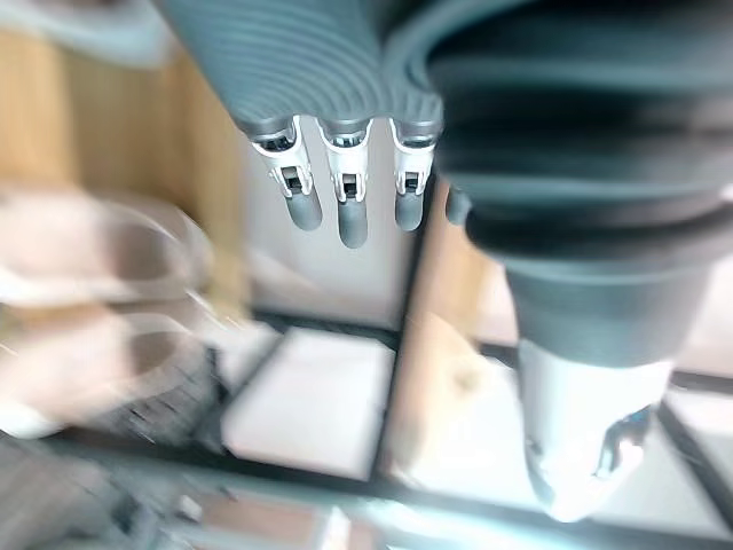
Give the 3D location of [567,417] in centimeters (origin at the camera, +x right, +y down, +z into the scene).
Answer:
(4.2, 3.0, 7.6)

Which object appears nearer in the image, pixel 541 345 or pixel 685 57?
pixel 685 57

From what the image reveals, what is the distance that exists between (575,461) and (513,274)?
7.0 centimetres

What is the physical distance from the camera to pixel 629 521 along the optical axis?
281 mm

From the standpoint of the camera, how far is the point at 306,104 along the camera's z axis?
0.237 ft

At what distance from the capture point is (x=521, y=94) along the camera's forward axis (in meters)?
0.044

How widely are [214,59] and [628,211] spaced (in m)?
0.070

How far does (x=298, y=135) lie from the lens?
4.91 inches

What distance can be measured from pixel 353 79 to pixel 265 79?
1.7 cm

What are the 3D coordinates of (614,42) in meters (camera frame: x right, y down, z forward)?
(0.025, -0.026, 0.037)

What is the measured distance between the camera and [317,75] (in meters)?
0.063

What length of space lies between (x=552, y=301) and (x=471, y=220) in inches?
0.81

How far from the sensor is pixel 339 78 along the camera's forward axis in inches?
2.49

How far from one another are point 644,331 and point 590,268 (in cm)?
1.9

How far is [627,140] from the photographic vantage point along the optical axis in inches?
1.63

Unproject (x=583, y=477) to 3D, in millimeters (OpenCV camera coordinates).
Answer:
(68, 64, 114)

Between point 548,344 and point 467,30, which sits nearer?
point 467,30

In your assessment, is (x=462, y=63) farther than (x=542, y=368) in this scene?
No

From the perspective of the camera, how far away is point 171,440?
0.310m

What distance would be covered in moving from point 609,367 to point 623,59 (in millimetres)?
50

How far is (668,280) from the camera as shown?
5.0 cm
